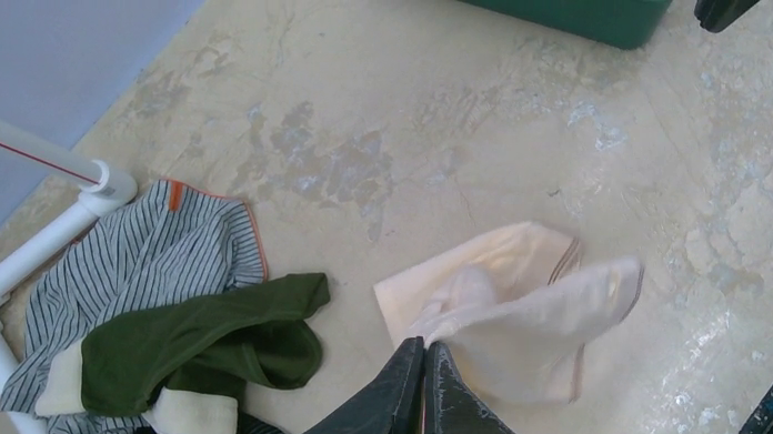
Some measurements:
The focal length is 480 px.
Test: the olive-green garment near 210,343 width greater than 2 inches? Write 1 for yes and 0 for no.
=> 1
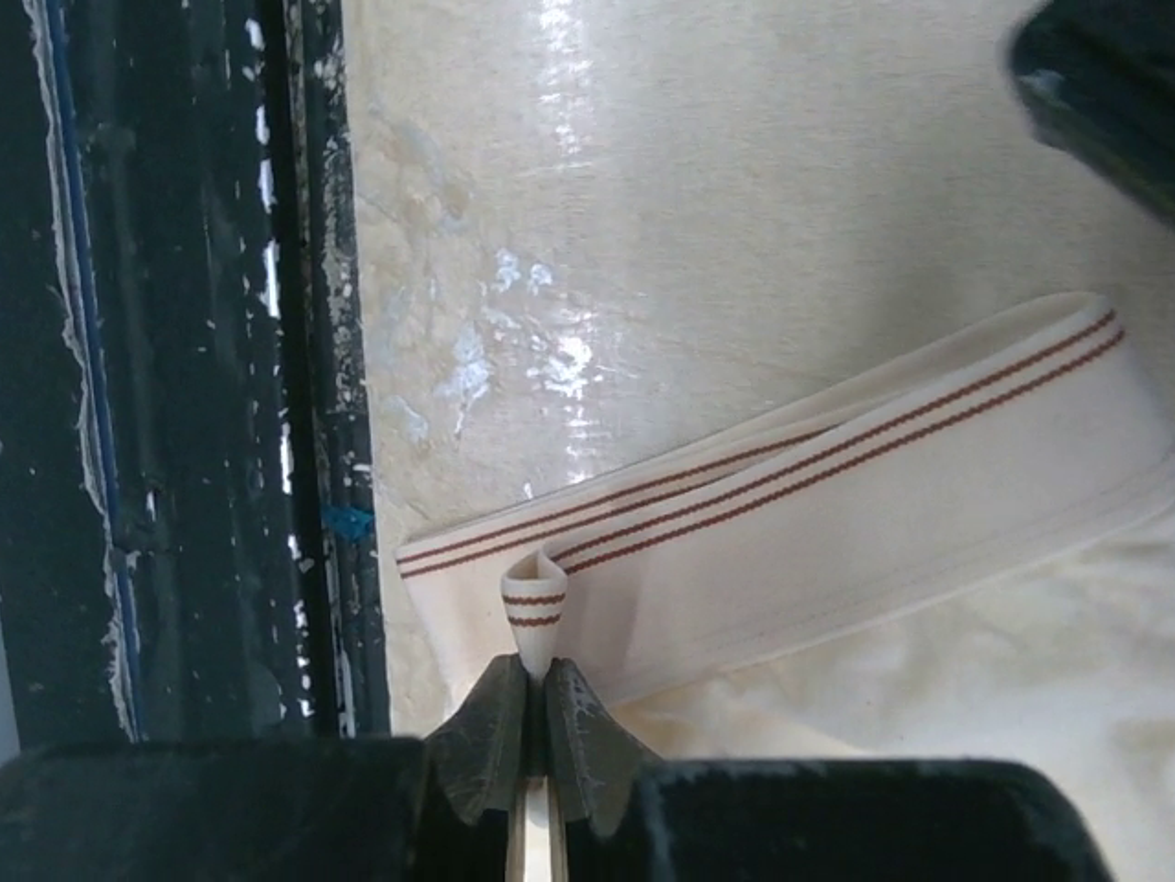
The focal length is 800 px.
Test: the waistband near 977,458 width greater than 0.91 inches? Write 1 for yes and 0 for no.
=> 1
